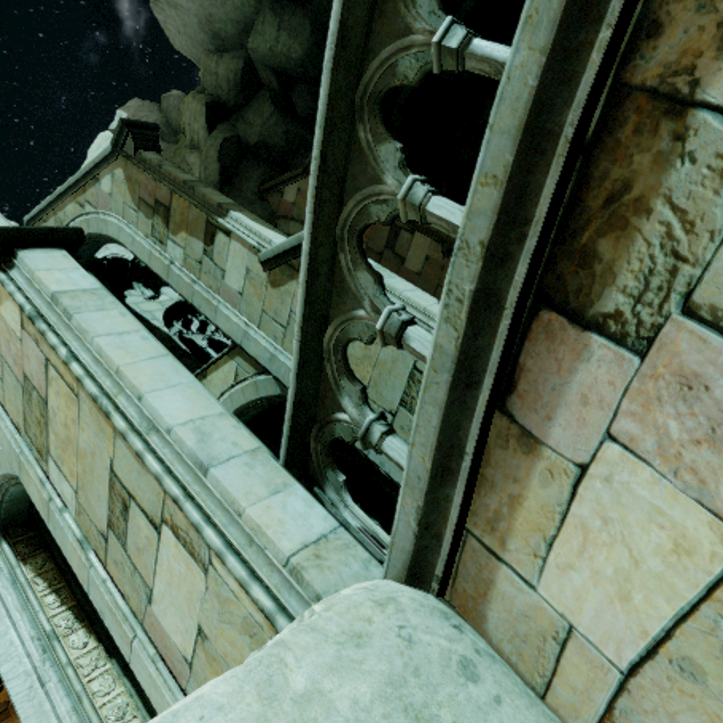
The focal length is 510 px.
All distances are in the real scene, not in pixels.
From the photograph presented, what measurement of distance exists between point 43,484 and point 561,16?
19.4 ft

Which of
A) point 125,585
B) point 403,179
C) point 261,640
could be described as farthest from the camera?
point 125,585

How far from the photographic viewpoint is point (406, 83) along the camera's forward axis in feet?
8.53

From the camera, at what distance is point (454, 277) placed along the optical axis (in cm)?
214

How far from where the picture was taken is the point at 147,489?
149 inches

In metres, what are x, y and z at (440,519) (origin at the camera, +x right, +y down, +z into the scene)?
(0.40, 0.80, 2.55)

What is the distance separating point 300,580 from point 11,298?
420cm

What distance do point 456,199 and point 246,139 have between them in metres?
8.56

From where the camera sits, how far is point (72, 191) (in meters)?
13.6

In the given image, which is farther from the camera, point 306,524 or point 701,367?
point 306,524

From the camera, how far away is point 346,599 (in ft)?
7.77

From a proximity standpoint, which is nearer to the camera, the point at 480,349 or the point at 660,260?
the point at 660,260

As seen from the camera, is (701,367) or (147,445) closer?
(701,367)

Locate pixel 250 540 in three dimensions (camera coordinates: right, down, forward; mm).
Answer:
(-675, 1098, 3113)

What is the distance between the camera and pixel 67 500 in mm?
5133

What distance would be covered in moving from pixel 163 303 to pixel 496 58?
1607 cm

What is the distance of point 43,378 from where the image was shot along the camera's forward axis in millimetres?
4876

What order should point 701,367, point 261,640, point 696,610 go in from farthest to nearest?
point 261,640
point 696,610
point 701,367

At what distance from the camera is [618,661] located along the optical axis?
7.18ft

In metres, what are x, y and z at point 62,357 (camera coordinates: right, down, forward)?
(-2.45, -0.03, 4.20)

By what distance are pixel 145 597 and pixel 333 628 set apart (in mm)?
2767

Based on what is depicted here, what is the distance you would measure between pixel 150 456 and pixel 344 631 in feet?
6.57

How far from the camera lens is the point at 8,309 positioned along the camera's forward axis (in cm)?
519
